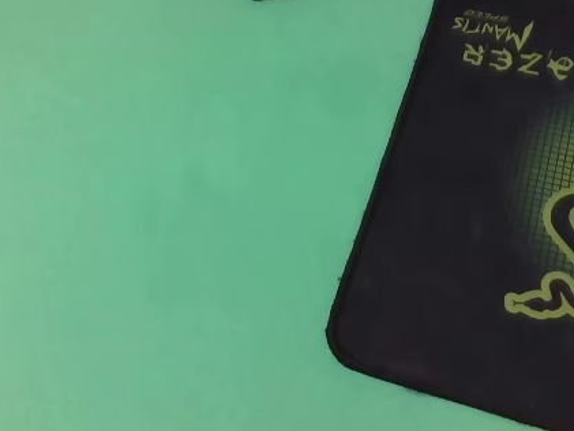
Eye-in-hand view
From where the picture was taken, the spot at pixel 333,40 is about 18.3 in away.
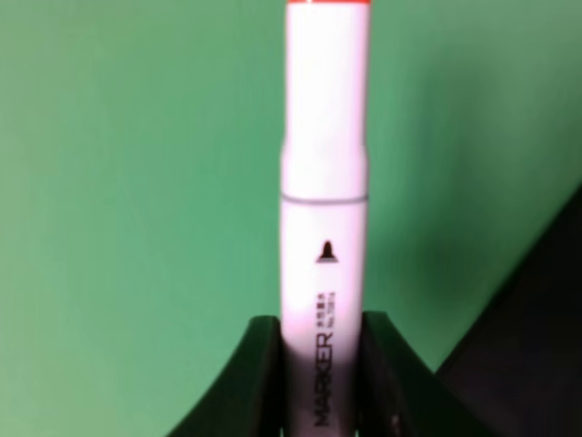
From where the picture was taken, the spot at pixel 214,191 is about 10.0 in away.
